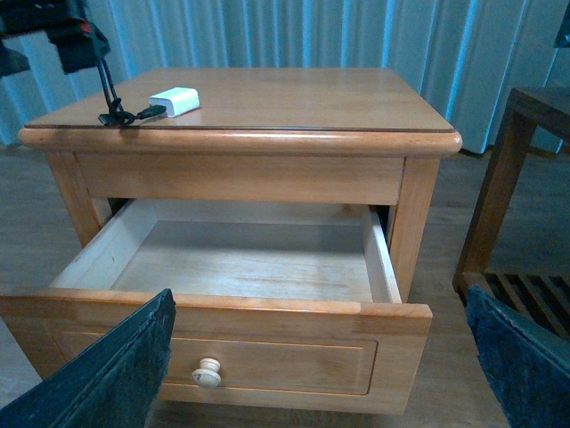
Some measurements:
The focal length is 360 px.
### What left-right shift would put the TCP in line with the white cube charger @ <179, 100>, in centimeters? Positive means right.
-13.4

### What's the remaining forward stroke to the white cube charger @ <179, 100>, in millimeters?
353

